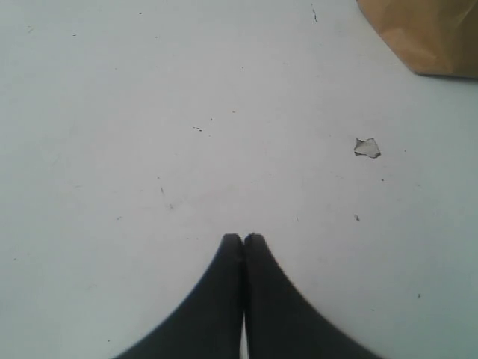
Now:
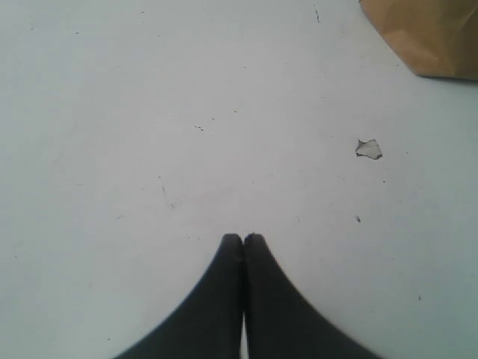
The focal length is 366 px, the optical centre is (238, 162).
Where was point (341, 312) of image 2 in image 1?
[341, 311]
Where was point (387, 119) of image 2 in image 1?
[385, 117]
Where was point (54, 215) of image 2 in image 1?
[53, 217]
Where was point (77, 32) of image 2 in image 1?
[75, 34]
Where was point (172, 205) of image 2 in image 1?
[171, 206]
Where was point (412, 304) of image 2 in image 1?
[412, 303]
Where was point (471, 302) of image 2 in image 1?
[471, 300]
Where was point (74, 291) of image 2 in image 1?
[73, 293]
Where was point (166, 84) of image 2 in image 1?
[164, 84]
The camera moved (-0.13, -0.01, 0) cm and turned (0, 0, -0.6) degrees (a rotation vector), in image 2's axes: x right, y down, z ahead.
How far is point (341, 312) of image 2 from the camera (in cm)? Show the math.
In image 1: (341, 311)
Lens distortion: small
Corrected for the turn = (341, 311) rotated by (0, 0, 0.6) degrees = (339, 312)
Shift in x = 339 - 341 = -2 px, too small to triangulate
Estimated depth: about 21.3 cm
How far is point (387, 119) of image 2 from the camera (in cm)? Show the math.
In image 1: (385, 117)
Lens distortion: small
Corrected for the turn = (385, 117) rotated by (0, 0, 0.6) degrees = (385, 119)
Shift in x = 385 - 387 = -2 px, too small to triangulate
Estimated depth: about 32.0 cm
